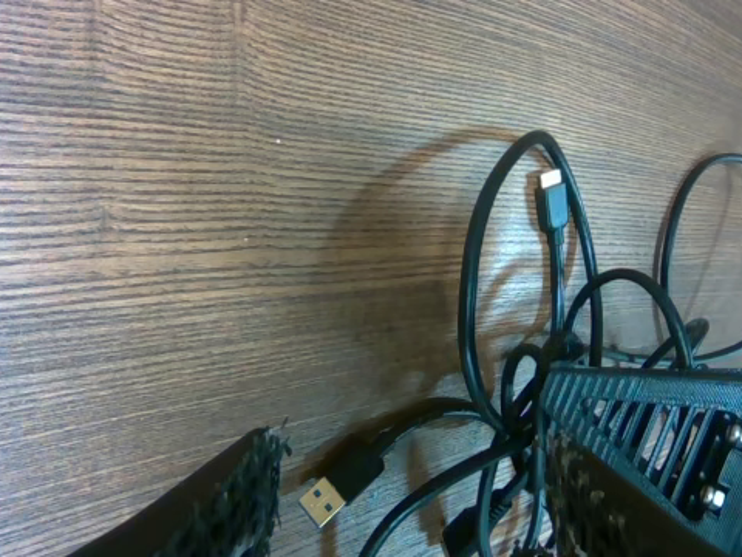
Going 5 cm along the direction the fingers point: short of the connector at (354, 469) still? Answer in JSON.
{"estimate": true}
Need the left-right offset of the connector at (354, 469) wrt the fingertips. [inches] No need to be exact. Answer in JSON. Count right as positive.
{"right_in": -1}
